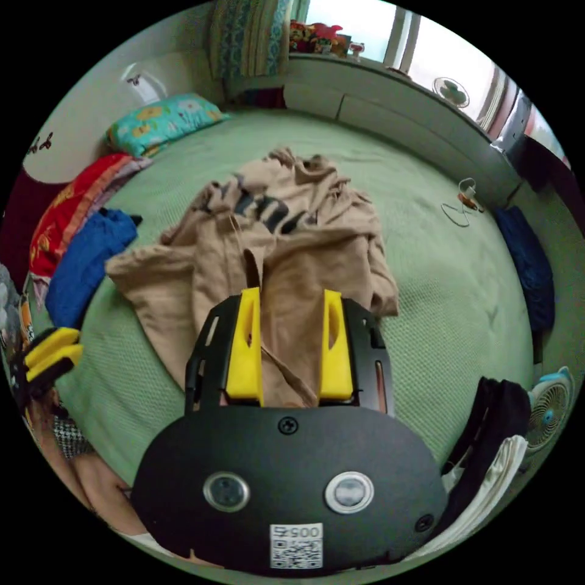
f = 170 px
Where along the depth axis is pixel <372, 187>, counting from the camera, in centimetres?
31.5 cm.
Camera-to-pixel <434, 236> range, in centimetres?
27.2 cm.
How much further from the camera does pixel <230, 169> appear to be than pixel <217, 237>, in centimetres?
12.5 cm.
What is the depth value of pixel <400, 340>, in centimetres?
17.4 cm.
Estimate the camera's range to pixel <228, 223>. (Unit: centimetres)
16.3 cm.
